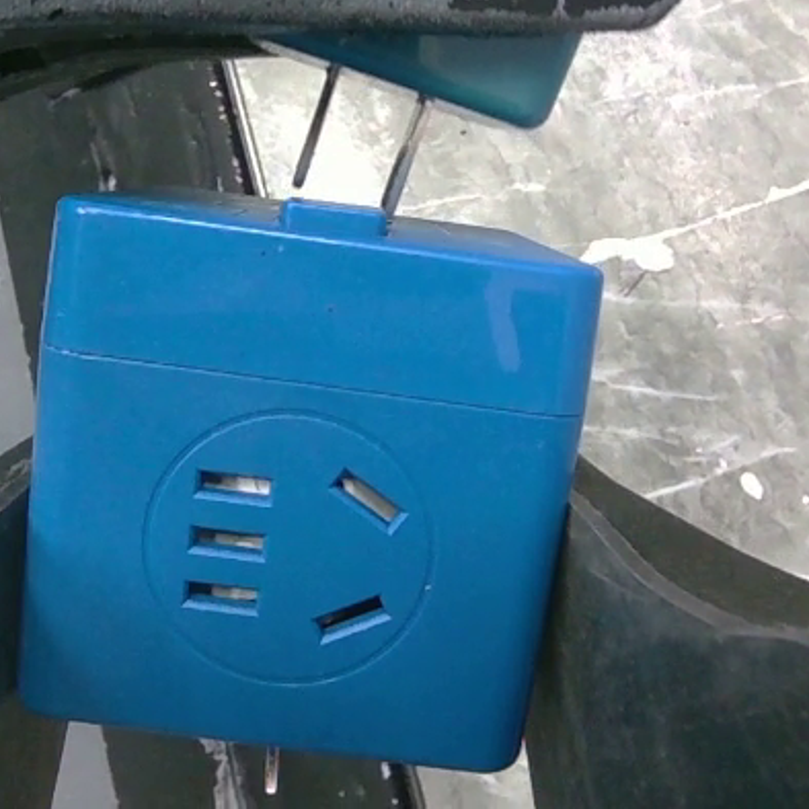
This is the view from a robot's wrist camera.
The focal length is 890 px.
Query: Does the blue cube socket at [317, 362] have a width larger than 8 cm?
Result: No
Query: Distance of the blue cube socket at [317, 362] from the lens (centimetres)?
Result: Roughly 9.5 cm.
